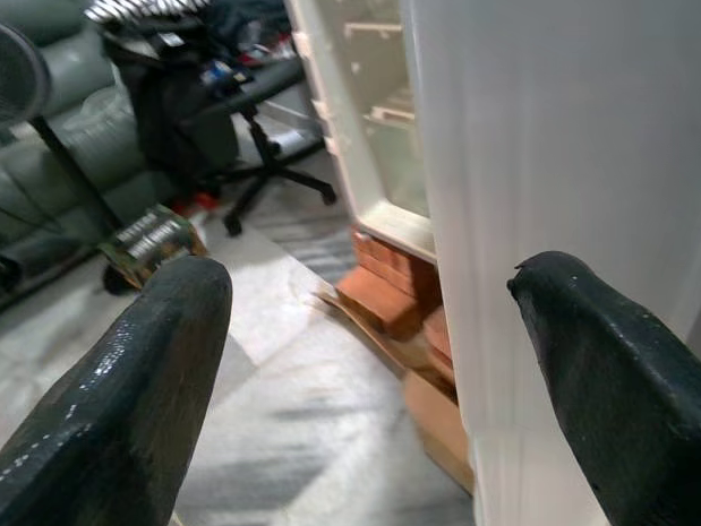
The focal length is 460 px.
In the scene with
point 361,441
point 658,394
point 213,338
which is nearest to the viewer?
point 658,394

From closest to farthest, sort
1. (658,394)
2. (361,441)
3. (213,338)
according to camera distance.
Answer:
(658,394) < (213,338) < (361,441)

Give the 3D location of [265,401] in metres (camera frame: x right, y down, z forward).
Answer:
(-0.200, 0.325, 1.063)

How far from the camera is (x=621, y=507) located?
0.070 metres

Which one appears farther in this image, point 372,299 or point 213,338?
point 372,299

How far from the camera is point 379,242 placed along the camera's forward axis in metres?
1.053

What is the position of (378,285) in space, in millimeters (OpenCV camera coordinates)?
(70, 58, 1140)

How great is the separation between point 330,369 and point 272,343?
192 mm

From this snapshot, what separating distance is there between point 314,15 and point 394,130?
0.258 m

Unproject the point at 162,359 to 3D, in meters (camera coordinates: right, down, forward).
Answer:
(-0.028, 0.014, 0.066)

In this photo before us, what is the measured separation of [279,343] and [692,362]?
115.8cm

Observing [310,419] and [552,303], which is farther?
[310,419]

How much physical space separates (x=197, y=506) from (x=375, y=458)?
380 millimetres

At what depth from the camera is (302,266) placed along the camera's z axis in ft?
4.505

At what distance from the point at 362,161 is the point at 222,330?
3.033 ft

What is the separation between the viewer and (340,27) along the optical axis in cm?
82.3

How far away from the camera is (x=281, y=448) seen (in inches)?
38.23

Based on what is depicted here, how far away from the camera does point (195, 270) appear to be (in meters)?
0.085

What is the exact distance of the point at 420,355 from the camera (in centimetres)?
103.6

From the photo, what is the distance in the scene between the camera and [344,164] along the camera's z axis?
961 millimetres

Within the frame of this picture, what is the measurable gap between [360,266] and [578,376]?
44.26 inches

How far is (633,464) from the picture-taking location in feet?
0.216

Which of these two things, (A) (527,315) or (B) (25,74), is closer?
(A) (527,315)
